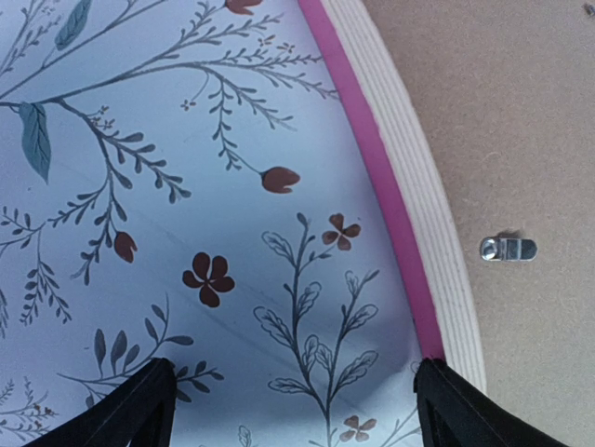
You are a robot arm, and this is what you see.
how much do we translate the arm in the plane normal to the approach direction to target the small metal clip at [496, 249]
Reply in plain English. You'd go 2.9 inches to the right and 1.3 inches up.
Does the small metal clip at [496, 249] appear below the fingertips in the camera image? No.
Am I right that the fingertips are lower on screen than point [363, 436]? No.
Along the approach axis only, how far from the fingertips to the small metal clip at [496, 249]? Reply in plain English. About 0.9 inches.
